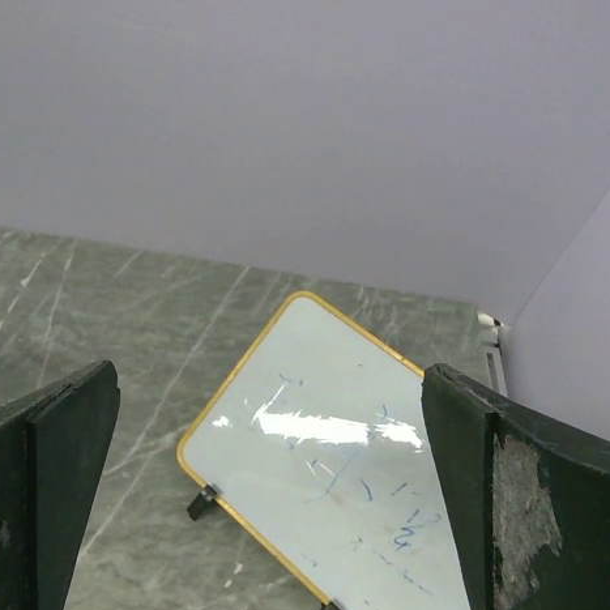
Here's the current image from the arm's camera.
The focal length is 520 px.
What is the separation between the fingertips and the wooden-framed whiteboard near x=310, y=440? Give it in inches. 13.3 inches
